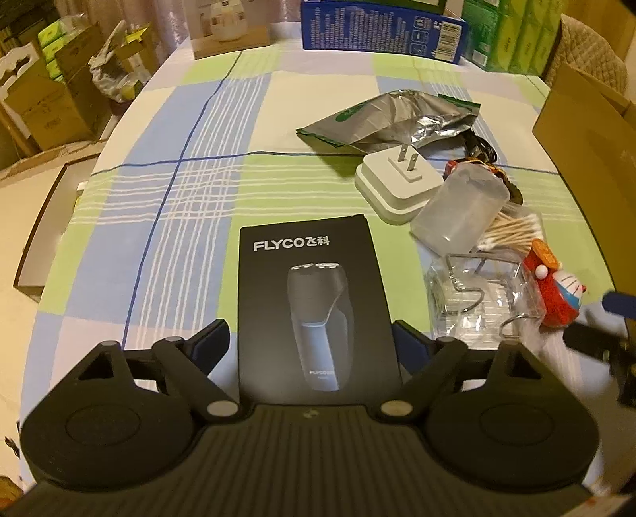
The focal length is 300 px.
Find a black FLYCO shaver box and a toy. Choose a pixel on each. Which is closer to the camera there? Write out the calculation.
Black FLYCO shaver box: pixel (317, 341), depth ≈ 13.0 cm
Toy: pixel (561, 289), depth ≈ 15.5 cm
Depths: 13.0 < 15.5
Closer to the camera: black FLYCO shaver box
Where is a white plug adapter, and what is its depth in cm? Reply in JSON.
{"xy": [396, 180], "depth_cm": 22.4}
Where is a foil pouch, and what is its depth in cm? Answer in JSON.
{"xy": [412, 117], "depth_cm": 26.2}
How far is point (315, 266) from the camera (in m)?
0.149
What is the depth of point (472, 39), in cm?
38.9
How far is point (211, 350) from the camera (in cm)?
11.8
